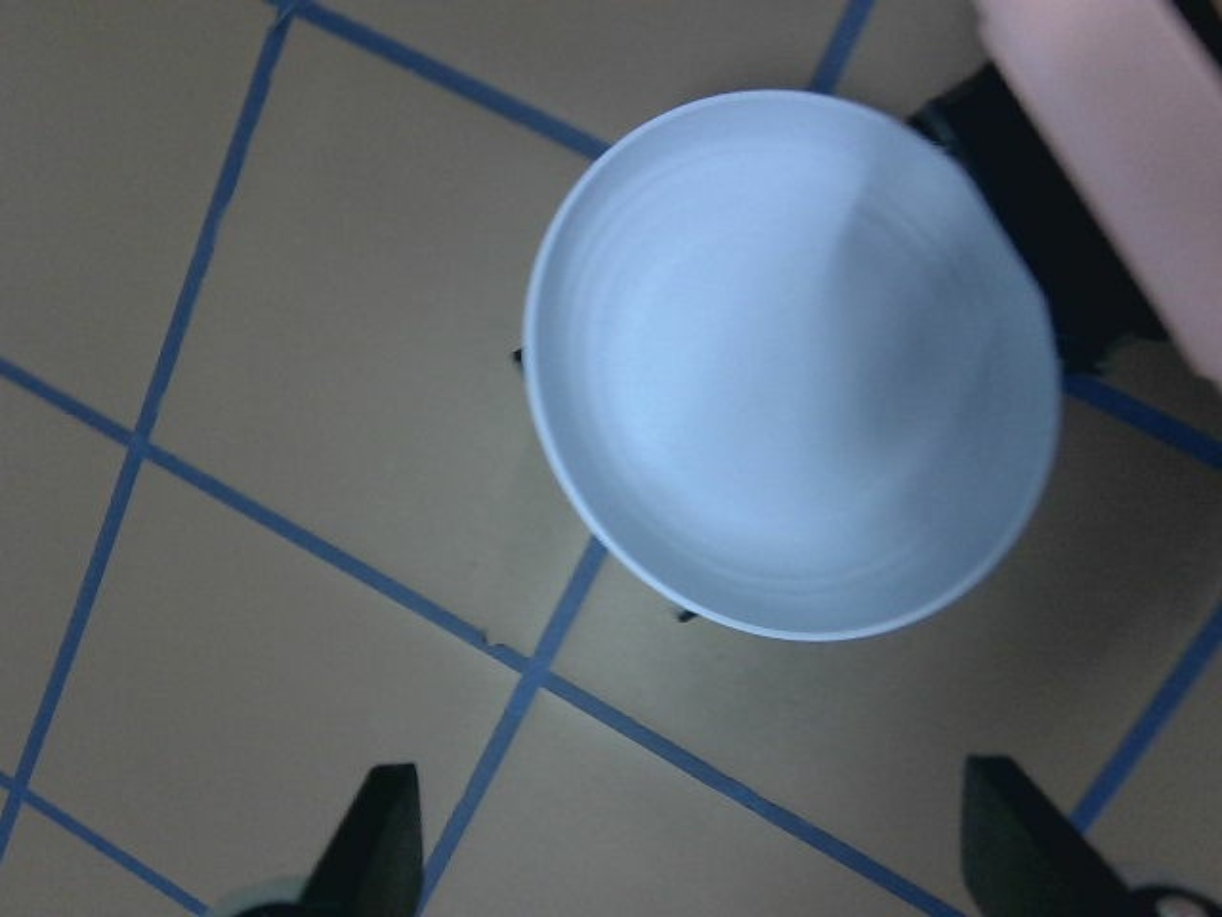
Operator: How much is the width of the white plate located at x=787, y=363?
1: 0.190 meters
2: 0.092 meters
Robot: 1
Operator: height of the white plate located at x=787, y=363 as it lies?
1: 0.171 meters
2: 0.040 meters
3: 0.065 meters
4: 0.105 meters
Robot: 2
